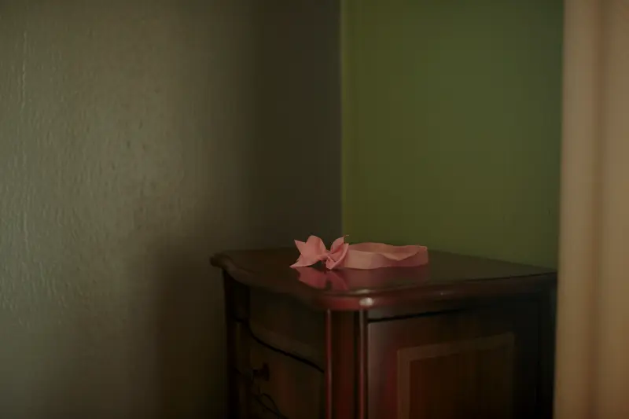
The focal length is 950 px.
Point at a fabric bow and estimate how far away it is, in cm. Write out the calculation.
Position in the image: (321, 252)
Edges: (300, 254), (348, 248)
Size in the image = sqrt((348 - 300)^2 + (254 - 248)^2) = 48 px
Real size ≈ 7.0 cm
Depth = focal length * real size / size in the image = 950 * 7.0 / 48 = 138.5 cm
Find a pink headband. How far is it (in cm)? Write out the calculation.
Position in the image: (358, 255)
Edges: (300, 253), (426, 256)
Size in the image = sqrt((426 - 300)^2 + (256 - 253)^2) = 126 px
Real size ≈ 18.0 cm
Depth = focal length * real size / size in the image = 950 * 18.0 / 126 = 135.7 cm
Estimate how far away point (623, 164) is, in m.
1.148
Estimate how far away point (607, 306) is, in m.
1.165
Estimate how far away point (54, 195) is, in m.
1.717
